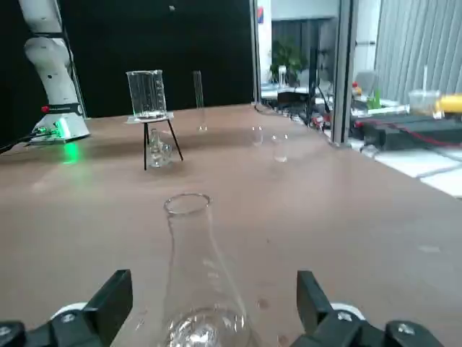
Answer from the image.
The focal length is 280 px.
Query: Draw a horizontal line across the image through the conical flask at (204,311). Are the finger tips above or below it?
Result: Above.
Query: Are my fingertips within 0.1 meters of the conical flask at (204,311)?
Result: No.
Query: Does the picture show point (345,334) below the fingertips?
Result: Yes.
